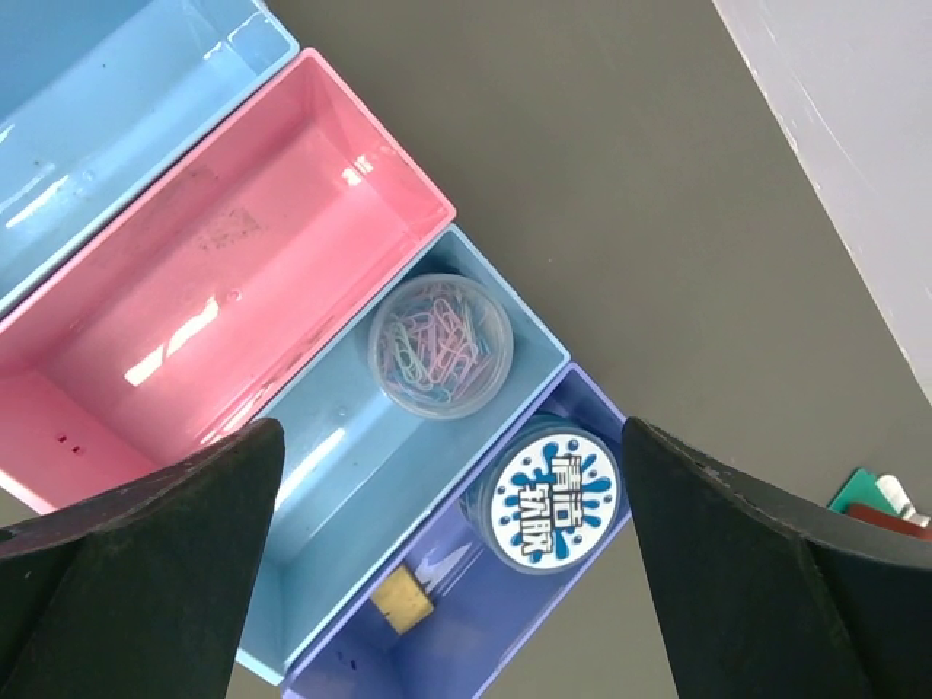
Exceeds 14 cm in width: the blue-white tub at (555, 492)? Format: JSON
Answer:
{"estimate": false}
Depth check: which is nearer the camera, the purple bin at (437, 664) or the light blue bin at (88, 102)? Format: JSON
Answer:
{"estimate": "light blue bin"}
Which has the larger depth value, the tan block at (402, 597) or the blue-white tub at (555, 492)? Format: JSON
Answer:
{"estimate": "tan block"}
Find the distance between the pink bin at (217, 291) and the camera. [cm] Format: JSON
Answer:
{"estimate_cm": 25.1}
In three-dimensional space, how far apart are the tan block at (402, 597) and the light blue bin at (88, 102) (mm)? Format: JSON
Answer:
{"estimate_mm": 260}
